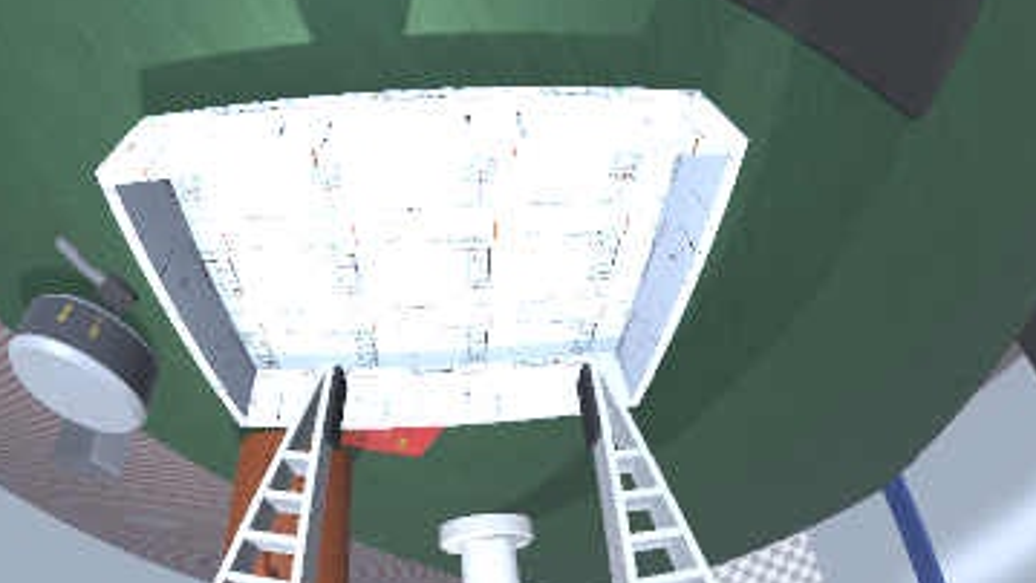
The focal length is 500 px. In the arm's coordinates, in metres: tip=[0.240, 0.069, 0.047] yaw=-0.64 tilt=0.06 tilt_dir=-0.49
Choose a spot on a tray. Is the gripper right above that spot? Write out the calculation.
Tray: at (428, 243)
Spot straight below the gripper: (449, 227)
Gap right in the picture ≈ -0.008 m
Gap up in the picture ≈ -0.008 m
Picture right, in the arm's axes = (cos(yaw), sin(yaw)) = (cos(-0.64), sin(-0.64)) = (0.802, -0.597)
Picture up, in the arm's axes = (-sin(yaw), cos(yaw)) = (0.597, 0.802)
Move = gap right × picture right + gap up × picture up = -0.008 × (0.802, -0.597) + (-0.008) × (0.597, 0.802) = (-0.011, -0.002) m
Goal = tip + move = (0.240, 0.069) + (-0.011, -0.002) = (0.229, 0.067) m
Distance to move = √((-0.011)² + (-0.002)²) = 0.011 m
Lined up (within 0.02 m)? 0.011 < 0.02, so yes
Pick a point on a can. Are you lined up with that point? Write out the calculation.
Can: at (85, 362)
Spot straight below the gripper: (449, 227)
Gap right in the picture ≈ -0.169 m
Gap up in the picture ≈ -0.045 m
Picture right, in the arm's axes = (cos(yaw), sin(yaw)) = (cos(-0.64), sin(-0.64)) = (0.802, -0.597)
Picture up, in the arm's axes = (-sin(yaw), cos(yaw)) = (0.597, 0.802)
Move = gap right × picture right + gap up × picture up = -0.169 × (0.802, -0.597) + (-0.045) × (0.597, 0.802) = (-0.162, 0.065) m
Goal = tip + move = (0.240, 0.069) + (-0.162, 0.065) = (0.078, 0.134) m
Distance to move = √((-0.162)² + 0.065²) = 0.175 m
Lined up (within 0.02 m)? 0.175 ≥ 0.02, so no
